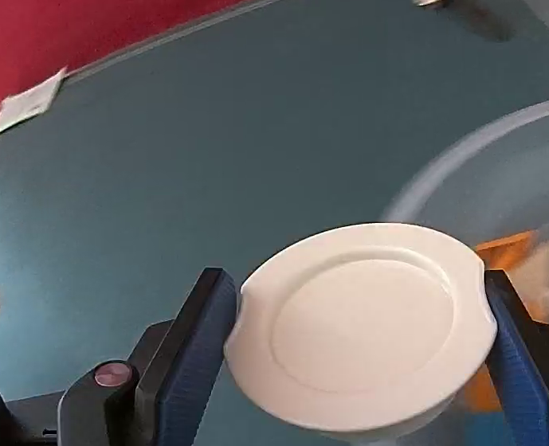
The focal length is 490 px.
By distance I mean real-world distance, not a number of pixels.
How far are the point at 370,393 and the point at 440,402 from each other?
0.014m

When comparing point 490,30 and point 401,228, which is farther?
point 490,30

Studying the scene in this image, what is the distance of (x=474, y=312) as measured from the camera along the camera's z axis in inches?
3.87

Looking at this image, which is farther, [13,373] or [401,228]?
[13,373]

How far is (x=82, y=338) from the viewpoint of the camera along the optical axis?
0.839 ft

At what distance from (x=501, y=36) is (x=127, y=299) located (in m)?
0.290

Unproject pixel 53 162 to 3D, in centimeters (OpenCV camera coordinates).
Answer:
(-21.6, -5.1, 44.1)

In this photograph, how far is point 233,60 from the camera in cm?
42.8

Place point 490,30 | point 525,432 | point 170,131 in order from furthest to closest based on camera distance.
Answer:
point 170,131
point 490,30
point 525,432

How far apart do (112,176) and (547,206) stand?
0.304 metres

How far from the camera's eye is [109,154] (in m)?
0.397

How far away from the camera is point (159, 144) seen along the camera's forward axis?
0.370m

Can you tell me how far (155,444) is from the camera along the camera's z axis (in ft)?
0.240

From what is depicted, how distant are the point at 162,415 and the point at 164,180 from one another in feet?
0.872

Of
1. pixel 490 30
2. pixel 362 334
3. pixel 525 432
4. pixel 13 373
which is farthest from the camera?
pixel 490 30

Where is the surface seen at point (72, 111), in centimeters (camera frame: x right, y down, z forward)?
(-23.6, -12.0, 52.5)

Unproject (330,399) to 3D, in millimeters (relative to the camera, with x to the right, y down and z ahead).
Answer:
(10, 36, 96)

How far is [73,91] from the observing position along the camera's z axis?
0.581 m

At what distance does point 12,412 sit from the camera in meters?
0.079

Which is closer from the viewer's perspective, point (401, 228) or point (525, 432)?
point (525, 432)

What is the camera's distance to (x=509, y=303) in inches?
3.69

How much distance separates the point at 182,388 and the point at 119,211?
0.859 ft

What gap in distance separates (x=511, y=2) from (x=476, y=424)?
0.317 meters
